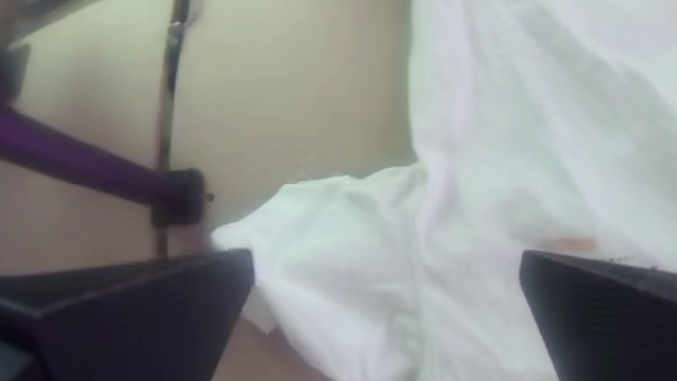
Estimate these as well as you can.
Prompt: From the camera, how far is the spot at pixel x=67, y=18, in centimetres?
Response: Approximately 45.7 cm.

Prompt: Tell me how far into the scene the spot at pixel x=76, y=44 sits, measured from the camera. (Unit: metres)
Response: Approximately 0.437 m.

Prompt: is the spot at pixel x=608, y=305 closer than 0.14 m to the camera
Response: Yes.

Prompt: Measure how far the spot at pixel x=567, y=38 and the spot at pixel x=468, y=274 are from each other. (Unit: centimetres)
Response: Approximately 20.5 cm.

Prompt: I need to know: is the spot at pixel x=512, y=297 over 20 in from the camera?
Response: No.

